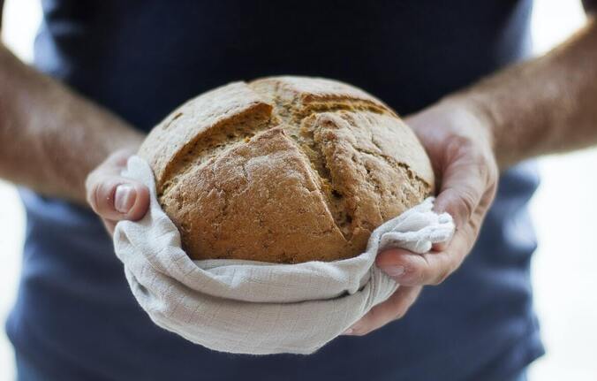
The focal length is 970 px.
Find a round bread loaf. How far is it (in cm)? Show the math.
Position in the image: (284, 170)
Edge pixels: (154, 172), (430, 164)
Apparent size = sqrt((430 - 154)^2 + (172 - 164)^2) = 276 px
Real size: about 20.9 cm
Distance = focal length * real size / apparent size = 970 * 20.9 / 276 = 73.5 cm
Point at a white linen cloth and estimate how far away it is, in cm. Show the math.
Position in the image: (260, 286)
Edge pixels: (130, 284), (448, 239)
Apparent size = sqrt((448 - 130)^2 + (284 - 239)^2) = 321 px
Real size: about 23.2 cm
Distance = focal length * real size / apparent size = 970 * 23.2 / 321 = 70.1 cm
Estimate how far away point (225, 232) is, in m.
0.709
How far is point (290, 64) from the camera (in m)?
0.945
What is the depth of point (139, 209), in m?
0.739
